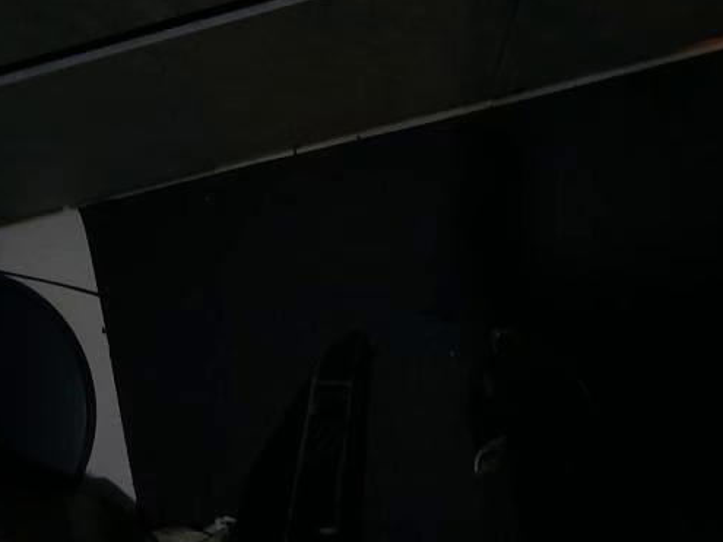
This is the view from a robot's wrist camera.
Question: Depth to point (x=405, y=308), please.
Answer: roughly 52.8cm

Question: In this picture, how far from the camera is point (x=330, y=292)?
Answer: roughly 53.7cm

Question: distance camera point (x=583, y=176)
Answer: roughly 52.1cm

Question: What distance is point (x=324, y=206) from the camera at?
Answer: roughly 54.4cm

Question: Where along the depth axis is point (x=339, y=392), counting from the camera?
Answer: roughly 8.5cm

